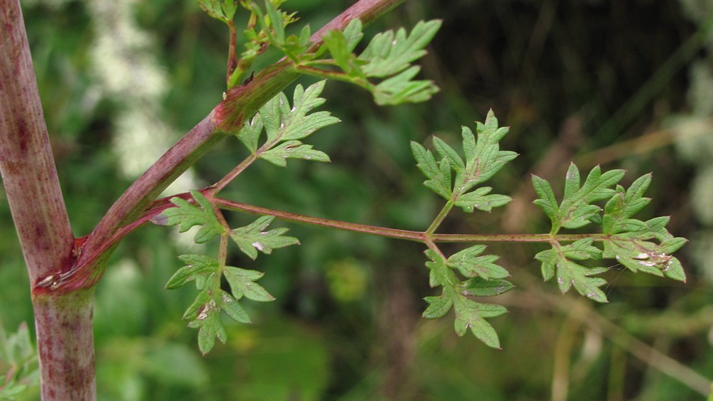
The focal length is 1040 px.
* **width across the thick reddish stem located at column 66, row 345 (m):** 0.013
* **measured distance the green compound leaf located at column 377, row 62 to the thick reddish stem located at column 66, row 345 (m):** 0.095
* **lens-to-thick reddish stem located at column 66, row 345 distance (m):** 0.237
